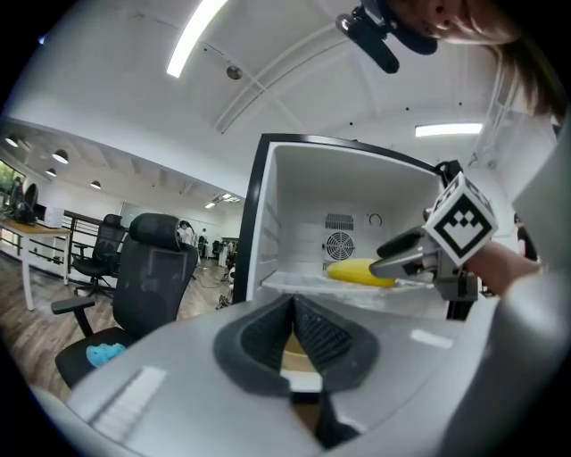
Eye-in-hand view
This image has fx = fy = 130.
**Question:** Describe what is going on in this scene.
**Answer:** In a bright office-like room, a gripper with a black-and-white marker is by a yellow object inside a small white compartment framed in black. The camera's own dark gripper jaws are in the foreground, and part of a person is visible at the upper right. Black office chairs and a desk stand on a wood-look floor to the left.

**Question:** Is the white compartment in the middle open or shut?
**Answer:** Open

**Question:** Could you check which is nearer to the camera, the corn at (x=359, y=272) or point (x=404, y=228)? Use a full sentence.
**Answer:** For the corn at (x=359, y=272) versus point (x=404, y=228), closer to the camera is the corn at (x=359, y=272).

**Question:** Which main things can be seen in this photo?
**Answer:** Black office chairs, a desk, a white compartment with a yellow object in it, grippers, a black-and-white marker, ceiling lights and part of a person.

